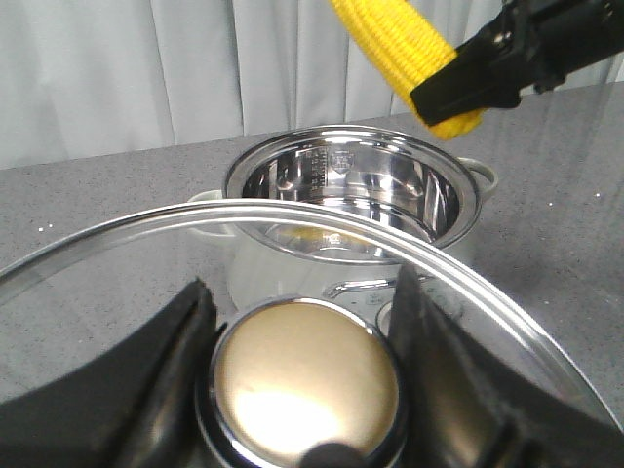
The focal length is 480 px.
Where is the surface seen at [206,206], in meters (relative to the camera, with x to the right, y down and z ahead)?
(-0.044, -0.003, 0.198)

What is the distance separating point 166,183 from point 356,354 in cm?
63.6

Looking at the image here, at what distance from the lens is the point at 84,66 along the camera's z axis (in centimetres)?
67.6

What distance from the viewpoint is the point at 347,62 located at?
2.696 feet

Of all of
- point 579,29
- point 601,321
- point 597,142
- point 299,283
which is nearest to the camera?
point 579,29

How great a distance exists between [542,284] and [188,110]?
559 mm

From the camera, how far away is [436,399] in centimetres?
8.8

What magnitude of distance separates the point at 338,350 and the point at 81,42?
694 millimetres

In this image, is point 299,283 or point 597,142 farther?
point 597,142

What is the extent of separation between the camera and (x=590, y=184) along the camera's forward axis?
699 mm

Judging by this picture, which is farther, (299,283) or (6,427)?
(299,283)

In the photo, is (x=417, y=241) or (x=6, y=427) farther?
(x=417, y=241)

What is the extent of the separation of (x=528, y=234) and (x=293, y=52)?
0.45 metres

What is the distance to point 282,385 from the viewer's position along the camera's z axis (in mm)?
93

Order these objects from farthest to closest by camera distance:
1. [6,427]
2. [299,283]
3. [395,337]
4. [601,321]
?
[601,321] → [299,283] → [395,337] → [6,427]

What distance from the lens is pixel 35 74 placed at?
66.1 cm

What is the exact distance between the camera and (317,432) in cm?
8.6

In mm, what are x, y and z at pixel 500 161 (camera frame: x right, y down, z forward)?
(295, -80, 755)

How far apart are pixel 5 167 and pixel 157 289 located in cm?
40.0

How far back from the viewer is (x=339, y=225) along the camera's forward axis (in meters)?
0.20

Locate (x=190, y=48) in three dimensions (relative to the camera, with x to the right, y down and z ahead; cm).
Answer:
(-18.0, -24.1, 70.6)

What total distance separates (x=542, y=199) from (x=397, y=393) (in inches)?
25.52

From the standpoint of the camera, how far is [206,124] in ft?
2.57
